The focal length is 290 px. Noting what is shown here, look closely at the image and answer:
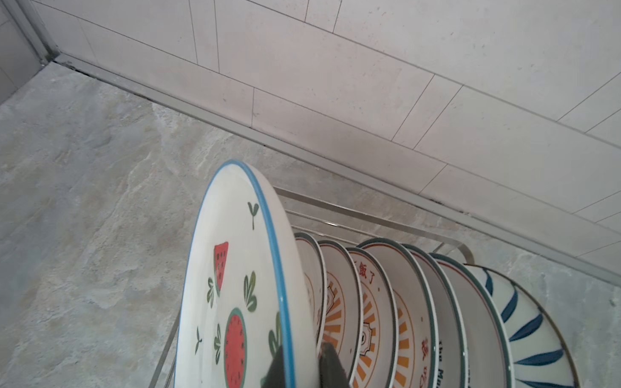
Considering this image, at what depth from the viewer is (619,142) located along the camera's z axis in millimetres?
367

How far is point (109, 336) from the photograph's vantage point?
32.4 cm

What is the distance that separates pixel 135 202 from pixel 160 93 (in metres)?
0.220

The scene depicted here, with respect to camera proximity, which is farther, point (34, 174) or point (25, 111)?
point (25, 111)

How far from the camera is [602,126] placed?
0.358m

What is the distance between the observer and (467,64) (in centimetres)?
34.7

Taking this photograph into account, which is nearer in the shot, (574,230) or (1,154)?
(1,154)

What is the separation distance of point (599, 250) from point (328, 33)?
57.9 centimetres

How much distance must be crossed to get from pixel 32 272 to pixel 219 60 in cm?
36.2

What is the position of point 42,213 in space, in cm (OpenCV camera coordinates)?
(-36.2, 2.4, 36.9)

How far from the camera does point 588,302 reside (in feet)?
1.614

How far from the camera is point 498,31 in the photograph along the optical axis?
0.313 m

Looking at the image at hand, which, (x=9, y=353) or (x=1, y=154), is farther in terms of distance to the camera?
(x=1, y=154)

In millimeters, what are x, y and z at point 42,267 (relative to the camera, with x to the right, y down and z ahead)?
(-335, 85, 341)

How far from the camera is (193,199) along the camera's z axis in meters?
0.425

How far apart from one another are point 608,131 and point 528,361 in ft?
0.957

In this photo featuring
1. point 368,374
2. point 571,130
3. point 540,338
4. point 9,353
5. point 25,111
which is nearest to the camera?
point 368,374

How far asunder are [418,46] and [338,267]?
26.2cm

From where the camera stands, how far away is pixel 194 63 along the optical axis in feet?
1.512

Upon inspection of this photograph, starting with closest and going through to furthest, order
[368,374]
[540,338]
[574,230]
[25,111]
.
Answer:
[368,374] < [540,338] < [25,111] < [574,230]

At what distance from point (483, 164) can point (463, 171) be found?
0.029 meters

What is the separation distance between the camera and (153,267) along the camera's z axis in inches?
14.52

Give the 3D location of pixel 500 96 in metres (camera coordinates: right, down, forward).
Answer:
(0.233, -0.112, 0.366)
